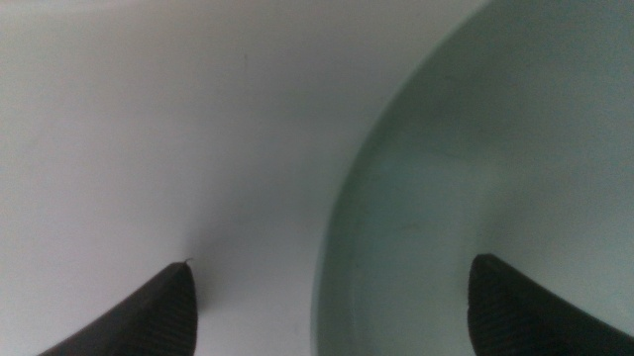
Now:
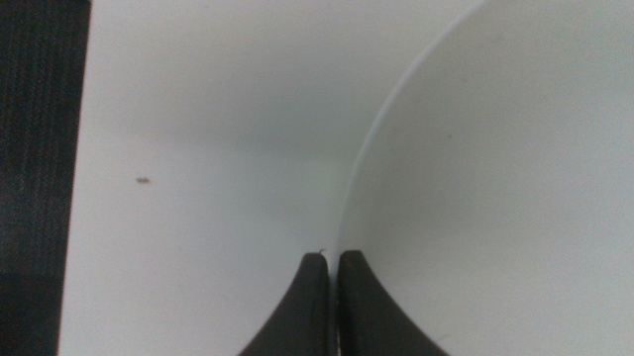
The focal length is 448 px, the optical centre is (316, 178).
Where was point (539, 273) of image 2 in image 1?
out of view
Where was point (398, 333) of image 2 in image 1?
on the gripper
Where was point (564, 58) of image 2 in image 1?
out of view
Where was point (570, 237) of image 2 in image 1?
out of view
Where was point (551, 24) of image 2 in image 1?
out of view
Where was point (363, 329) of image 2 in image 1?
on the gripper
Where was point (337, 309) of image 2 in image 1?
on the gripper
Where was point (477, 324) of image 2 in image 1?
out of view
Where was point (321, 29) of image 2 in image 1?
out of view
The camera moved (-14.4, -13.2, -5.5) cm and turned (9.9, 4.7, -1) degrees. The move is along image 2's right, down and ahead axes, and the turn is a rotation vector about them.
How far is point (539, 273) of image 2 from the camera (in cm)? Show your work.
Same point in image 1: out of view, so can't triangulate
Depth by eye: about 14.6 cm
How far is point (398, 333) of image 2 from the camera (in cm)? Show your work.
Same point in image 1: it moves with the camera, so can't triangulate
Depth by eye: about 8.0 cm
